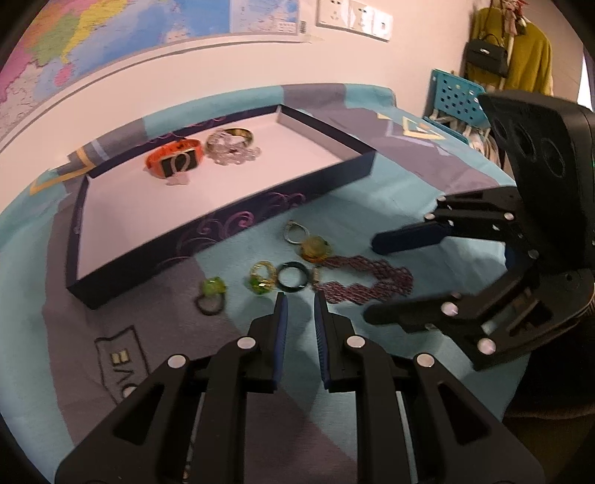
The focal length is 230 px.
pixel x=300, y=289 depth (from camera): 14.3 centimetres
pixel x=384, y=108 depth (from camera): 45.3 centimetres
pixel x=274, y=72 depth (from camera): 34.1 centimetres
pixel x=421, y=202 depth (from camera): 21.3 centimetres
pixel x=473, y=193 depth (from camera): 14.1 centimetres
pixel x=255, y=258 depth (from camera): 15.7 centimetres
